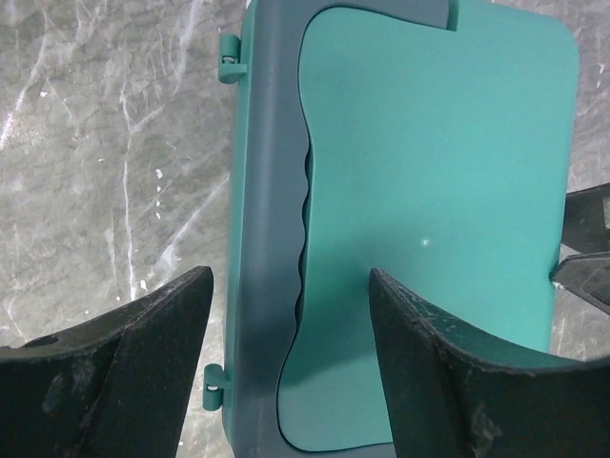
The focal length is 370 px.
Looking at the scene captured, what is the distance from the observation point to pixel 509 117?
0.16m

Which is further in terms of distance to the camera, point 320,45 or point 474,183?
point 474,183

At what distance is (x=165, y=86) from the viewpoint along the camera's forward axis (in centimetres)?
26.8

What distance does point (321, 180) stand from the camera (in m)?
0.14

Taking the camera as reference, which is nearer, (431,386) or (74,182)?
(431,386)

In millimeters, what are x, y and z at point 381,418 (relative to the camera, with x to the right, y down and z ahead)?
(33, 79, 157)

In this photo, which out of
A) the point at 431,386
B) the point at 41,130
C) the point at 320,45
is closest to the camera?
the point at 431,386

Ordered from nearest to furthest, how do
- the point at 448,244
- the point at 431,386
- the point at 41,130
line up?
the point at 431,386 → the point at 448,244 → the point at 41,130

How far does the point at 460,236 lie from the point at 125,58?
0.25m

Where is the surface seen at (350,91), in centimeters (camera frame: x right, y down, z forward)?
(1.8, -5.4, 14.3)

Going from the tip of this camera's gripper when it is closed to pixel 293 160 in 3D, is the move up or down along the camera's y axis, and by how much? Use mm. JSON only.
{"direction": "up", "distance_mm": 45}

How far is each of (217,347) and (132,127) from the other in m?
0.18

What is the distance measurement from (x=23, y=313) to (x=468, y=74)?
12.14 inches

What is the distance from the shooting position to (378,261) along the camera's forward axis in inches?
5.95

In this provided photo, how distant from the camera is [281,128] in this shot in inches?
5.41

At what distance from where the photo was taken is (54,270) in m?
0.26

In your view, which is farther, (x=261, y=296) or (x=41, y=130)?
(x=41, y=130)

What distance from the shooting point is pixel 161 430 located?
0.10 metres

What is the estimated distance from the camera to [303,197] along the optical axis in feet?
0.46

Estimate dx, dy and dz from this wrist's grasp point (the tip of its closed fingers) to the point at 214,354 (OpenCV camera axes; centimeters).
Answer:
(-7.1, 7.7, 14.2)

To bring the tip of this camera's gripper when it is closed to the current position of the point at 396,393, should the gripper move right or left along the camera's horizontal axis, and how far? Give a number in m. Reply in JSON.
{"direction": "right", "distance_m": 0.024}

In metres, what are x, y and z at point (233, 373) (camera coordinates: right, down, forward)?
(-0.028, 0.057, 0.148)

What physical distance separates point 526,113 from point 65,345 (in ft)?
0.61

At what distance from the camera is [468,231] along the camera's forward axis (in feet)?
0.53

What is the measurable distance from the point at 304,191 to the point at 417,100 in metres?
0.06

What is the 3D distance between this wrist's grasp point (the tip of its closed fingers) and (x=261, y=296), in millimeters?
20

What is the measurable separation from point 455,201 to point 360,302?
0.06m
